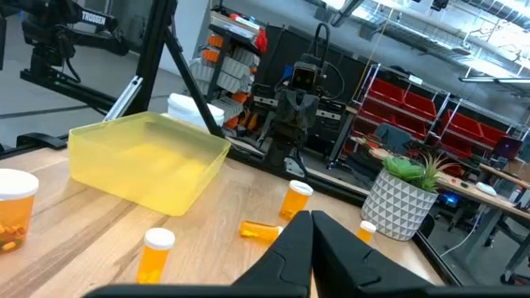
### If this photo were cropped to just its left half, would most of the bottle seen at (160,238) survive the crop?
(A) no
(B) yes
B

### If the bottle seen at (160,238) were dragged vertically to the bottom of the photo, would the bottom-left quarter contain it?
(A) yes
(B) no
A

